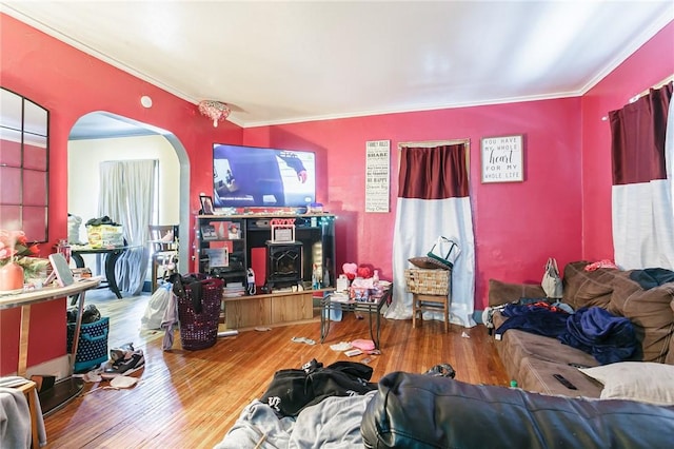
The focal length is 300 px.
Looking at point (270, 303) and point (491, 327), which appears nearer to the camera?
point (491, 327)

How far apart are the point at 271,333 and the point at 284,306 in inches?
15.1

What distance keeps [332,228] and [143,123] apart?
89.4 inches

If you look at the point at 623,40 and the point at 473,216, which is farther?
the point at 473,216

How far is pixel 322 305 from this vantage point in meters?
3.04

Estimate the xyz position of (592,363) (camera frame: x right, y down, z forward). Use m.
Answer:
(1.48, 0.80, 1.74)

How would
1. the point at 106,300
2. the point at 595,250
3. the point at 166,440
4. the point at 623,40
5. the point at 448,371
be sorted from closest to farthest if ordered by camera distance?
the point at 448,371
the point at 166,440
the point at 623,40
the point at 595,250
the point at 106,300

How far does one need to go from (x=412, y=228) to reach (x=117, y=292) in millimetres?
4445

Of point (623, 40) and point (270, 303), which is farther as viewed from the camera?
point (270, 303)

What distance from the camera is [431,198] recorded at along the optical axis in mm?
3660

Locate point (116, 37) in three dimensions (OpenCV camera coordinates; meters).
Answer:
(-1.67, -1.42, 2.28)

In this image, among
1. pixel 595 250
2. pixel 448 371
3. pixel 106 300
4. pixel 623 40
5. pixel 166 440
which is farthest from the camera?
pixel 106 300

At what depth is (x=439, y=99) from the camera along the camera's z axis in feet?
11.4

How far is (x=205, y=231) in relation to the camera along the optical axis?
3357 mm

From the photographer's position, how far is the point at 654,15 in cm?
201

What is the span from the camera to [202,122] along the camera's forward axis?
3.64 m

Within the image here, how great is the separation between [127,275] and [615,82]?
653 cm

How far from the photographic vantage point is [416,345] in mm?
2908

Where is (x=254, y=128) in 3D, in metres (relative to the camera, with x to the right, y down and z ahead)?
(-1.20, -1.40, 4.36)

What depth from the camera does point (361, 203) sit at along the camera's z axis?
13.1 feet

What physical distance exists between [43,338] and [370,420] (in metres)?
2.72

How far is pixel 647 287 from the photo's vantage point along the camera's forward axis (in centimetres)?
185

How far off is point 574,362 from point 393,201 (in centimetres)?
247
